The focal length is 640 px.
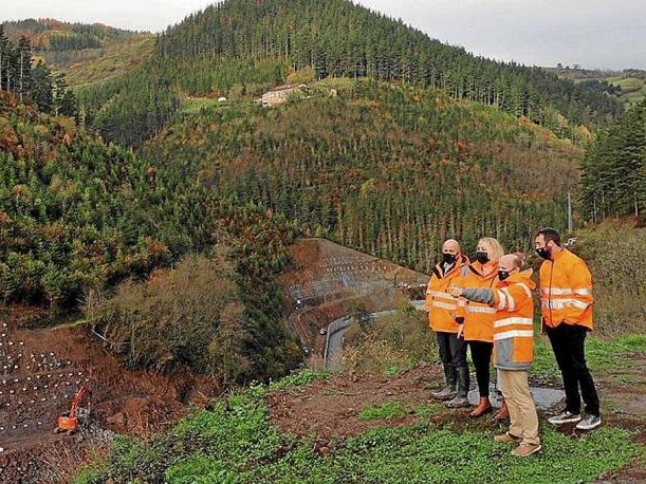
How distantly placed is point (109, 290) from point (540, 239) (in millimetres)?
27133

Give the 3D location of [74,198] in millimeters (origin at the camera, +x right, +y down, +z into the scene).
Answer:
(-13389, -2362, 34213)

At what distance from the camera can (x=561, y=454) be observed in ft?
20.2

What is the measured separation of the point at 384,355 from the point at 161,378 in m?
11.0

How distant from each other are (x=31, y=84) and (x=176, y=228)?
41.0m

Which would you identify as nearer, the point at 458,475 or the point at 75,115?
the point at 458,475

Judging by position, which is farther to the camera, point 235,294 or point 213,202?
point 213,202

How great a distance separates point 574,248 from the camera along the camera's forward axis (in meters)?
47.3

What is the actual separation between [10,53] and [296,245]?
115 ft

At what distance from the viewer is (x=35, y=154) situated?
36907 mm

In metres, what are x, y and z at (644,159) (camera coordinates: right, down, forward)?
(24.46, -6.31, 48.65)

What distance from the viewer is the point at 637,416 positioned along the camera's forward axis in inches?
284

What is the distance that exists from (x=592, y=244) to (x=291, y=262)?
24.8 meters

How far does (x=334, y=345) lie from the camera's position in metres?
47.1

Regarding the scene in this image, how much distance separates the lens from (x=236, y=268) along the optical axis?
141 ft

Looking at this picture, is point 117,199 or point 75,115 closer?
point 117,199

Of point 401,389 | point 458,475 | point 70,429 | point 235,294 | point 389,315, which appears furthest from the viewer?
point 389,315

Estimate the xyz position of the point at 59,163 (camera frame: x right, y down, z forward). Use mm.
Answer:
(-15517, -4640, 37416)

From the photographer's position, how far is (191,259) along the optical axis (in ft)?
118

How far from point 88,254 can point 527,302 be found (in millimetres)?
28585

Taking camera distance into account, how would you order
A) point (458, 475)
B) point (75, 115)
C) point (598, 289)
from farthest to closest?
point (75, 115), point (598, 289), point (458, 475)

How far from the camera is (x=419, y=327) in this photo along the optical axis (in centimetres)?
3751

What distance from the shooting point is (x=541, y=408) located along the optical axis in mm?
7805
